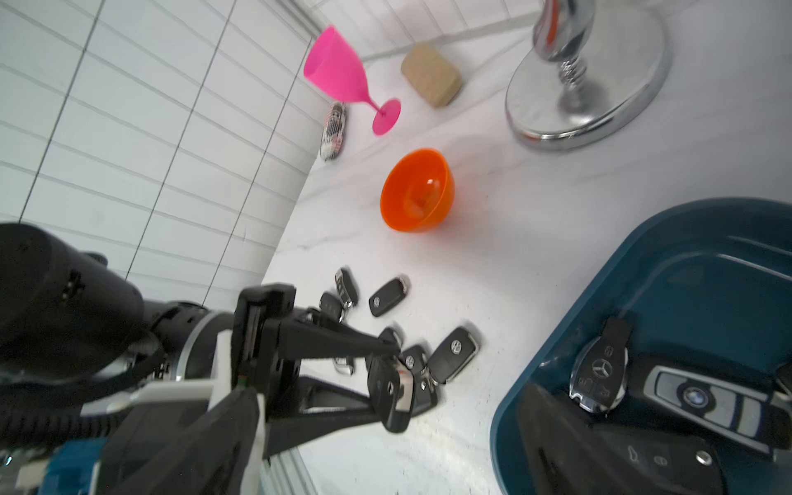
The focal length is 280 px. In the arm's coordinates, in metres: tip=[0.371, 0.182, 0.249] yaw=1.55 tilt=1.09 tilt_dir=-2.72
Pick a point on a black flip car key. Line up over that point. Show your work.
Black flip car key: at (392, 394)
Where the gripper would land: (545, 400)
Gap right in the picture ≈ -0.043 m
Gap up in the picture ≈ 0.003 m
Picture right, in the arm's axes = (cos(yaw), sin(yaw)) = (cos(1.55), sin(1.55)) = (0.021, 1.000)
Picture up, in the arm's axes = (-sin(yaw), cos(yaw)) = (-1.000, 0.021)
Move = gap right × picture right + gap up × picture up = -0.043 × (0.021, 1.000) + 0.003 × (-1.000, 0.021) = (-0.004, -0.043) m
Goal = tip + move = (0.371, 0.182) + (-0.004, -0.043) = (0.367, 0.139) m
Length of the move = √((-0.004)² + (-0.043)²) = 0.043 m
Lined up before the move (within 0.02 m)? 0.043 ≥ 0.02, so no
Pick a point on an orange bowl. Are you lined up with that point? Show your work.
Orange bowl: at (418, 192)
Where the gripper would land: (545, 400)
Gap right in the picture ≈ -0.107 m
Gap up in the picture ≈ 0.256 m
Picture right, in the arm's axes = (cos(yaw), sin(yaw)) = (cos(1.55), sin(1.55)) = (0.021, 1.000)
Picture up, in the arm's axes = (-sin(yaw), cos(yaw)) = (-1.000, 0.021)
Move = gap right × picture right + gap up × picture up = -0.107 × (0.021, 1.000) + 0.256 × (-1.000, 0.021) = (-0.258, -0.102) m
Goal = tip + move = (0.371, 0.182) + (-0.258, -0.102) = (0.113, 0.080) m
Length of the move = √((-0.258)² + (-0.102)²) = 0.277 m
Lined up (within 0.02 m)? 0.277 ≥ 0.02, so no
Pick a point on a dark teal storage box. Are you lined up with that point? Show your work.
Dark teal storage box: at (685, 239)
Where the gripper would land: (545, 400)
Gap right in the picture ≈ 0.126 m
Gap up in the picture ≈ 0.104 m
Picture right, in the arm's axes = (cos(yaw), sin(yaw)) = (cos(1.55), sin(1.55)) = (0.021, 1.000)
Picture up, in the arm's axes = (-sin(yaw), cos(yaw)) = (-1.000, 0.021)
Move = gap right × picture right + gap up × picture up = 0.126 × (0.021, 1.000) + 0.104 × (-1.000, 0.021) = (-0.101, 0.128) m
Goal = tip + move = (0.371, 0.182) + (-0.101, 0.128) = (0.270, 0.310) m
Length of the move = √((-0.101)² + 0.128²) = 0.163 m
Lined up (within 0.02 m)? 0.163 ≥ 0.02, so no
